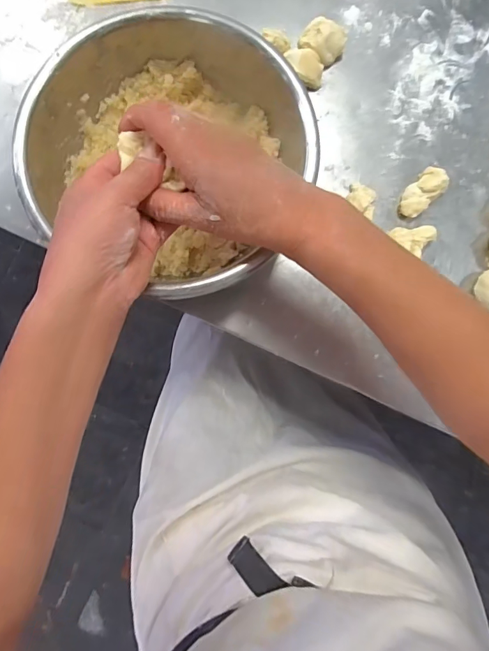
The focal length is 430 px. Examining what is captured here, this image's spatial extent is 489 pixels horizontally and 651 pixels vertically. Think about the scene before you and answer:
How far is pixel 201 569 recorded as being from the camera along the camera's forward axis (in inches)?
17.97

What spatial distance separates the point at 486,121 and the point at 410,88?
8.9 centimetres

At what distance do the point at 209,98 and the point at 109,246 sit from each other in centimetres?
24.9

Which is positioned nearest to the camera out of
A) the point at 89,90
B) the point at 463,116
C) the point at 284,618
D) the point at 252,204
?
the point at 252,204

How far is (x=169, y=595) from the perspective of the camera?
1.516 ft

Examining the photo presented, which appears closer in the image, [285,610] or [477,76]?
[285,610]

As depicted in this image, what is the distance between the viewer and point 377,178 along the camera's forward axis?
46.1cm

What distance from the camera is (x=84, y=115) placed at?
392 millimetres

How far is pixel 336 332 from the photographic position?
0.448 meters

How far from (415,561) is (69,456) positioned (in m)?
0.330

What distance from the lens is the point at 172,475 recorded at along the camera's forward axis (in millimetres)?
524

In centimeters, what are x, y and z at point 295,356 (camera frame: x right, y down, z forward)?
(5.2, 3.0, 45.0)

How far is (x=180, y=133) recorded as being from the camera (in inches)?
10.71

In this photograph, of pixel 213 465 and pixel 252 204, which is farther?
pixel 213 465

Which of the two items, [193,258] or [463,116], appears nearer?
[193,258]

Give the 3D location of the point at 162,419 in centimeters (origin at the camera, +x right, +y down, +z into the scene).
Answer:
(-11.1, 12.3, 58.4)

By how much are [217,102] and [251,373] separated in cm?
35.0

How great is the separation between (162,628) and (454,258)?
0.479 meters

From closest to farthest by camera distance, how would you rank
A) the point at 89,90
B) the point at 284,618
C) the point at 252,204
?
the point at 252,204
the point at 284,618
the point at 89,90

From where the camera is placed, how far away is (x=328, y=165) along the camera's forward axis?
1.529 ft

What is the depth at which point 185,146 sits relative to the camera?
27.1 cm

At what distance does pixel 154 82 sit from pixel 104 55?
0.055 meters

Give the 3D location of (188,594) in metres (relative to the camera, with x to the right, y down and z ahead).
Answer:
(-0.056, 0.262, 0.450)
